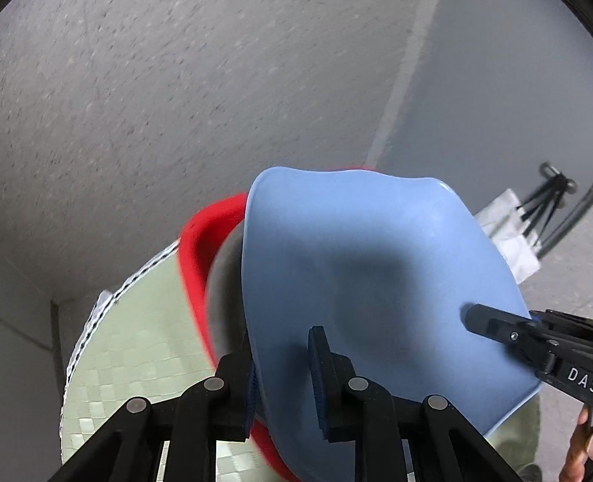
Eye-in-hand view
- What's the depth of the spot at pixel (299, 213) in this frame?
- About 0.173 meters from the camera.
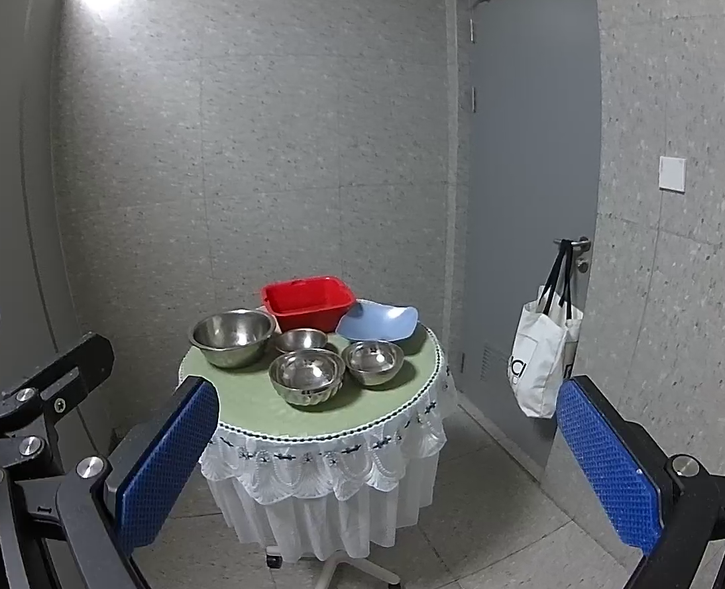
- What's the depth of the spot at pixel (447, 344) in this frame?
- About 2.164 meters from the camera.
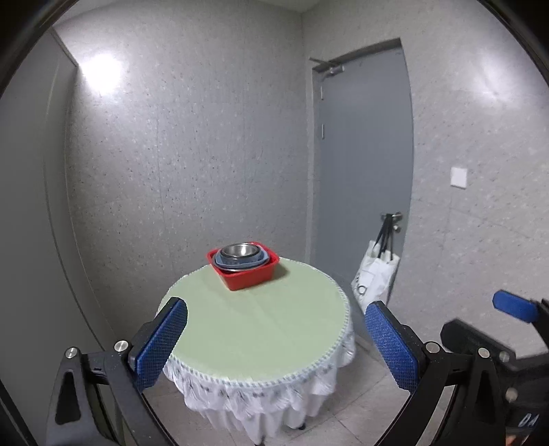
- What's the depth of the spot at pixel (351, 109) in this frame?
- About 1.226 meters from the camera.
